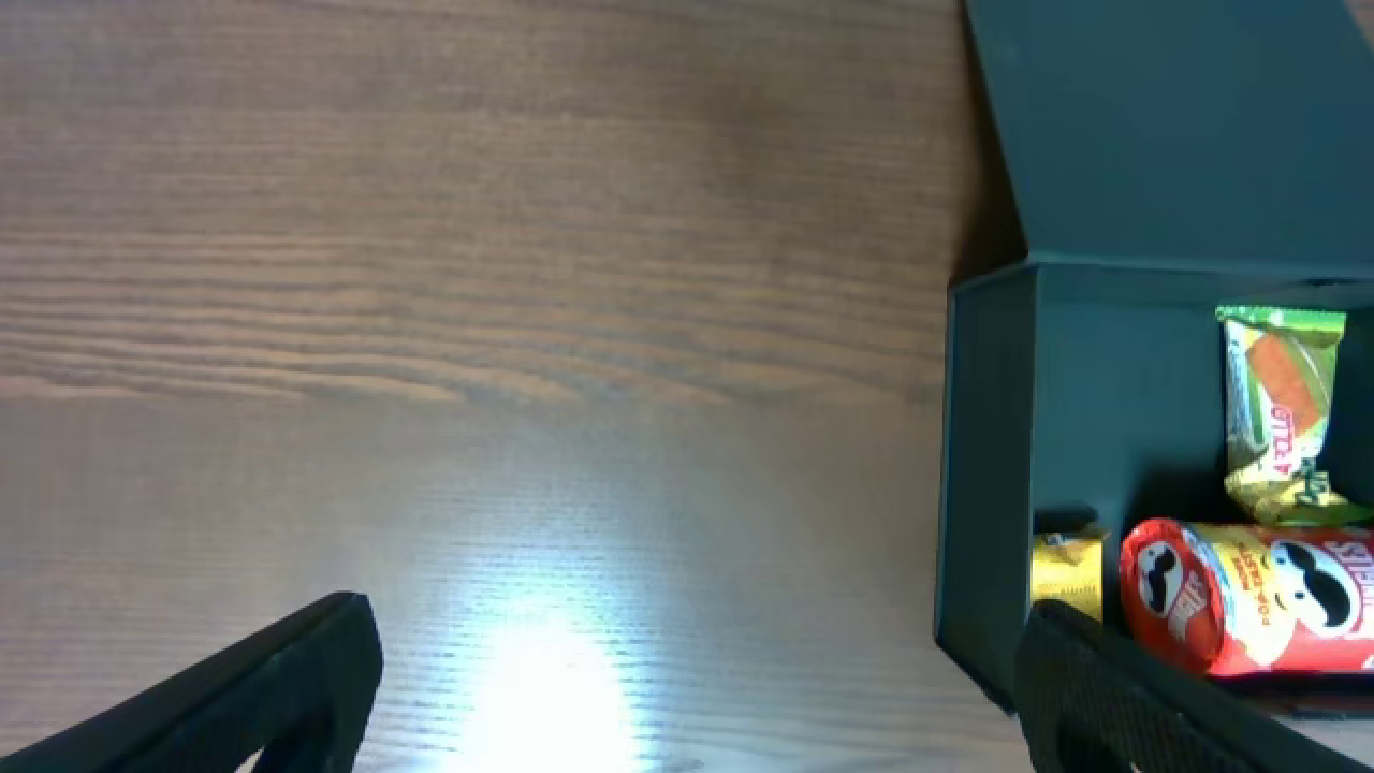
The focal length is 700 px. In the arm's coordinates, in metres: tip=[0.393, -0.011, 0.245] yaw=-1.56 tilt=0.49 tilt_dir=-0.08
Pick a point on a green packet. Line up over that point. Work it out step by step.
Green packet: at (1282, 409)
Going straight down, the gripper lands at: (664, 471)
Error right in the image ≈ 0.295 m
Error up in the image ≈ 0.034 m
Image right, in the arm's axes = (cos(yaw), sin(yaw)) = (cos(-1.56), sin(-1.56)) = (0.011, -1.000)
Image up, in the arm's axes = (-sin(yaw), cos(yaw)) = (1.000, 0.011)
Move = error right × image right + error up × image up = 0.295 × (0.011, -1.000) + 0.034 × (1.000, 0.011) = (0.037, -0.295) m
New position = tip + move = (0.393, -0.011) + (0.037, -0.295) = (0.430, -0.306) m
Length of the move = √(0.037² + (-0.295)²) = 0.297 m
Lined up before the move (within 0.02 m)? 0.297 ≥ 0.02, so no
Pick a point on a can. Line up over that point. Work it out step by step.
Can: at (1259, 598)
Going straight down, the gripper lands at: (664, 471)
Error right in the image ≈ 0.248 m
Error up in the image ≈ -0.045 m
Image right, in the arm's axes = (cos(yaw), sin(yaw)) = (cos(-1.56), sin(-1.56)) = (0.011, -1.000)
Image up, in the arm's axes = (-sin(yaw), cos(yaw)) = (1.000, 0.011)
Move = error right × image right + error up × image up = 0.248 × (0.011, -1.000) + (-0.045) × (1.000, 0.011) = (-0.042, -0.248) m
New position = tip + move = (0.393, -0.011) + (-0.042, -0.248) = (0.351, -0.259) m
Length of the move = √((-0.042)² + (-0.248)²) = 0.252 m
Lined up before the move (within 0.02 m)? 0.252 ≥ 0.02, so no
